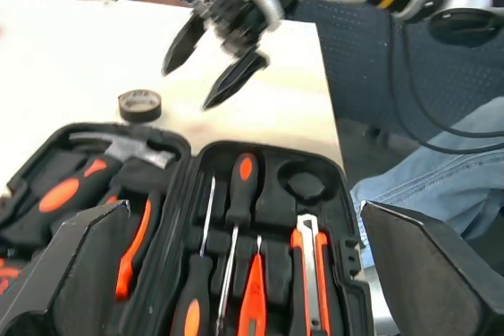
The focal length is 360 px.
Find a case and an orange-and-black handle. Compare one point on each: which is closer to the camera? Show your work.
Case: at (300, 182), depth ≈ 33.3 cm
Orange-and-black handle: at (79, 191), depth ≈ 29.0 cm
Comparison: 29.0 < 33.3
Closer: orange-and-black handle
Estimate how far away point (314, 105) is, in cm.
47.0
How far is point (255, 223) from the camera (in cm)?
29.8
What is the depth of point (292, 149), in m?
0.351
